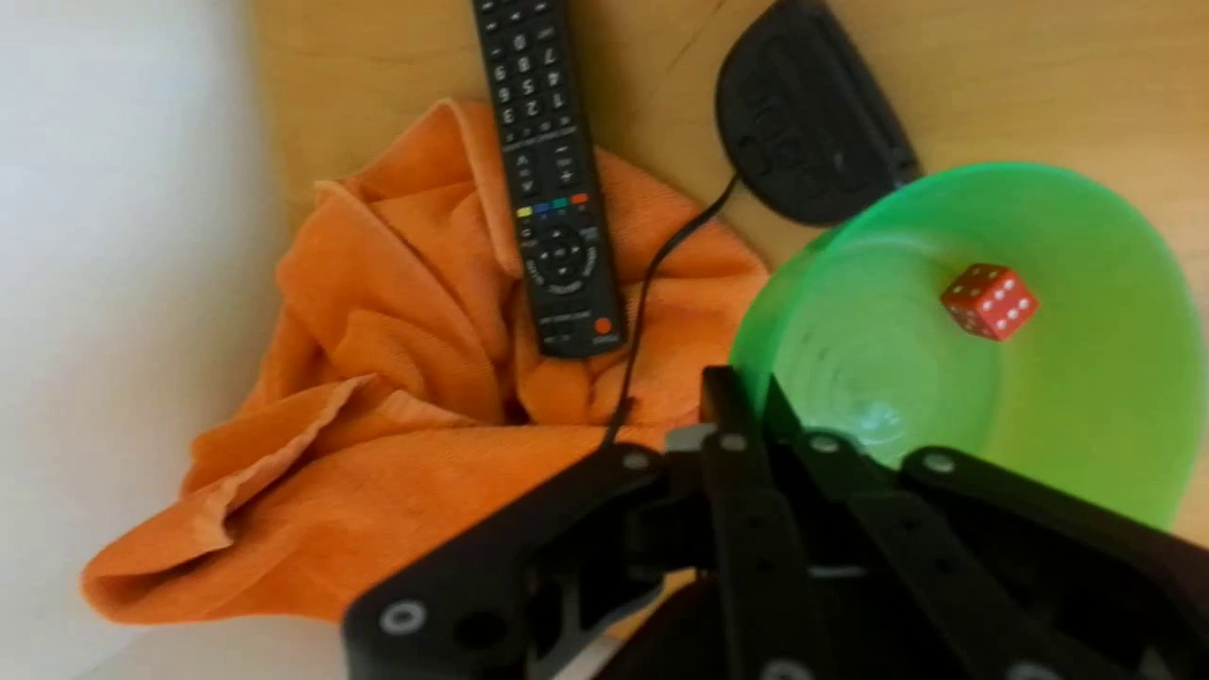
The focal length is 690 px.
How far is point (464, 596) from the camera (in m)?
0.09
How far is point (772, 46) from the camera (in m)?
0.28
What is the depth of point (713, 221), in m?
0.35
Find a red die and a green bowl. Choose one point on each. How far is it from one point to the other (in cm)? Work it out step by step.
Red die: pixel (991, 302), depth ~ 19.4 cm
Green bowl: pixel (1115, 407), depth ~ 18.4 cm
Difference in the image plane ~ 3.9 cm
Depth difference = 19.4 - 18.4 = 1.0 cm
Straight-line distance = sqrt(difference in the image plane**2 + depth difference**2) = sqrt(3.9**2 + 1.0**2) = 4.0 cm
